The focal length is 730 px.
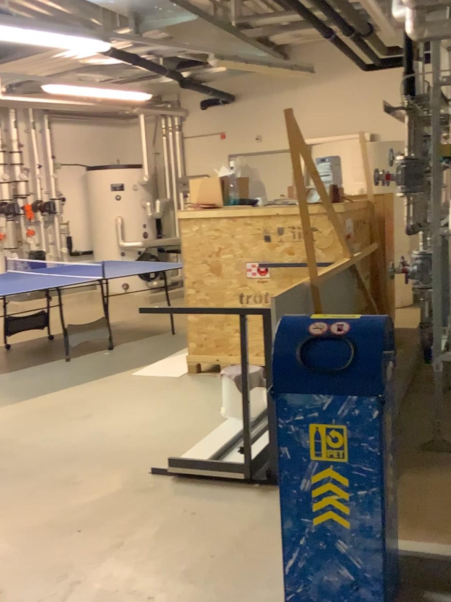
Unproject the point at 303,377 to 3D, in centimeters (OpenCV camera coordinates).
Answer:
(26, 26, 246)

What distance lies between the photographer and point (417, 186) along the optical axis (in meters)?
4.01

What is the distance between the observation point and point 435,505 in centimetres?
339

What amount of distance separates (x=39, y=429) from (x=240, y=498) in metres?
1.75

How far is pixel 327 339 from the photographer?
2.44m

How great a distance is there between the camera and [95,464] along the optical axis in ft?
13.8

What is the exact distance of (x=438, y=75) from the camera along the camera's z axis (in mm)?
3681

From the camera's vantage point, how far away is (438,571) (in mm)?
2783

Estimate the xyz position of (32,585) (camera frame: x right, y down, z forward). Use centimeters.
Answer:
(-76, 113, 294)

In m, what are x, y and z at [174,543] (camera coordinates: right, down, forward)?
(-0.22, 1.06, 3.22)

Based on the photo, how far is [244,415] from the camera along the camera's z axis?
14.1ft

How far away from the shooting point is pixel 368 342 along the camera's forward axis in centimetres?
240

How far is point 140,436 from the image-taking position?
183 inches

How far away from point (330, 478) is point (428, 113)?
223cm
